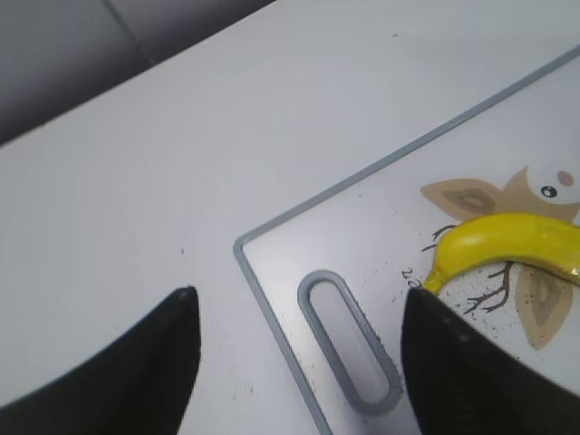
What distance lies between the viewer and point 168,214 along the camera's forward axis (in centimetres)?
39.4

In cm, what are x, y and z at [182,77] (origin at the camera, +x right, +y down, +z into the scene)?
(-10.9, -12.5, 44.0)

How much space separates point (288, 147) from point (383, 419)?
0.746 feet

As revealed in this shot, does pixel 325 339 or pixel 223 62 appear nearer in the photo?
pixel 325 339

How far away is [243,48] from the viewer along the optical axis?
0.439 metres

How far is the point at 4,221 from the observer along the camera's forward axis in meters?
0.418

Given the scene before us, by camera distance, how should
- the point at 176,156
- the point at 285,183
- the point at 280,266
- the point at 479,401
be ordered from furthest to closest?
the point at 176,156, the point at 285,183, the point at 280,266, the point at 479,401

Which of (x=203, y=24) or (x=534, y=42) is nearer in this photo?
(x=534, y=42)

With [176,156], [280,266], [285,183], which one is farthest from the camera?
[176,156]

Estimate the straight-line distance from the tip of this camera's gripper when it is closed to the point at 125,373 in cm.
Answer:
5.3

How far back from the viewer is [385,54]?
0.410 meters

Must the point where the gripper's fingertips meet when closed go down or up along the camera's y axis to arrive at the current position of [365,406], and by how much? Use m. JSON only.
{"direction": "down", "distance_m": 0.111}

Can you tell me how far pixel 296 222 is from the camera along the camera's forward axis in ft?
1.214

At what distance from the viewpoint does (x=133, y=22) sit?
1.428ft

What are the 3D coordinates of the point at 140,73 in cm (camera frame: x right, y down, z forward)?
(-16.6, -14.1, 48.5)

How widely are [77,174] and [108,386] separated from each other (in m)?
0.394

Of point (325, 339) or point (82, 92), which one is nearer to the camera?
point (325, 339)

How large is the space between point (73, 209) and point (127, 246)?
0.068 m

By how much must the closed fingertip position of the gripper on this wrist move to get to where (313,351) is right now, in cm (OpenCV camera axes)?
(1.3, 7.8, 21.4)

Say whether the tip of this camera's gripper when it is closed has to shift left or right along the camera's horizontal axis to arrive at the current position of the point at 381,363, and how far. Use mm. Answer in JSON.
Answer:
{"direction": "right", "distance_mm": 62}

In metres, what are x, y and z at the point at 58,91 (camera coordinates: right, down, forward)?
(-0.241, -0.115, 0.462)

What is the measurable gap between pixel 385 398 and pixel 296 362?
68 millimetres

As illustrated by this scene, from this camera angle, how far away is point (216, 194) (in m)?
0.392

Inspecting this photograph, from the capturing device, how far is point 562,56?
15.00 inches

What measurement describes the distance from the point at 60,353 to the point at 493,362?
1.232 feet

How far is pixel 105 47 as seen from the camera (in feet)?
1.462
